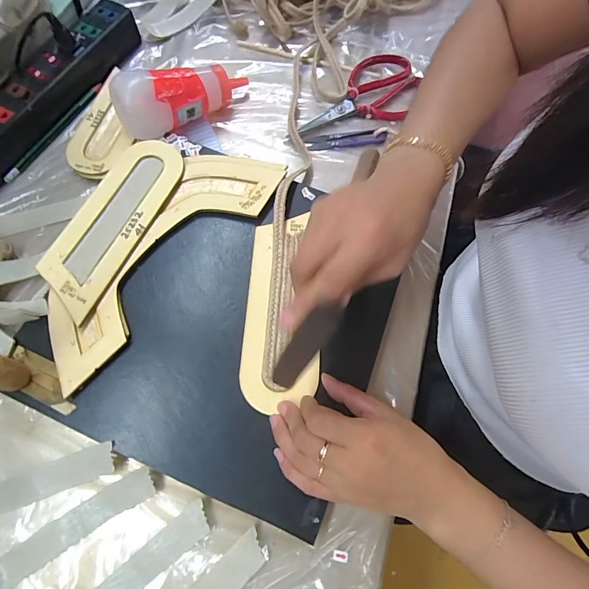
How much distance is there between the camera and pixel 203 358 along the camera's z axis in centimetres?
32.6

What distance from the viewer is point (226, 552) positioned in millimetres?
284

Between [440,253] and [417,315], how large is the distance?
7.5 centimetres

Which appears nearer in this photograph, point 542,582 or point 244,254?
point 542,582

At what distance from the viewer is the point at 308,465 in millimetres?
261

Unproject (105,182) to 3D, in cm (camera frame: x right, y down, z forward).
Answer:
(-19.3, -11.4, 36.7)

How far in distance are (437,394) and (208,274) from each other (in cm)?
25.4

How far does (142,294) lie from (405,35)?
0.488m

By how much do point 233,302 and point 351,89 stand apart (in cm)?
31.3

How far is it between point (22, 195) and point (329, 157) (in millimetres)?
347

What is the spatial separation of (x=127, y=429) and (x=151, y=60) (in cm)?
46.0

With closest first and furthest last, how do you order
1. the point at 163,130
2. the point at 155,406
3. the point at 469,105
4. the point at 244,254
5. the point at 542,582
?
the point at 542,582 → the point at 469,105 → the point at 155,406 → the point at 244,254 → the point at 163,130

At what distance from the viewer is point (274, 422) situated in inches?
11.73

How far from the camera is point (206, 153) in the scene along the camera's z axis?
0.396m

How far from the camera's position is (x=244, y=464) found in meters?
0.291

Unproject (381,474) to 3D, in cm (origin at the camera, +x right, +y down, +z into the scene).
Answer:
(5.9, 12.3, 24.5)

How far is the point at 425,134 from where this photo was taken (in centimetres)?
27.2

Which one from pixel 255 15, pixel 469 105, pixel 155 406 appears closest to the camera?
pixel 469 105

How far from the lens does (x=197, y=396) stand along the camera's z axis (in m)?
0.312

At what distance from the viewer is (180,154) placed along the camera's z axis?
389 millimetres

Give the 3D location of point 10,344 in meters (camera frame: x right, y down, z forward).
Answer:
(-0.250, 0.044, 0.316)

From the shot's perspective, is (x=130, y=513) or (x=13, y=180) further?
(x=13, y=180)
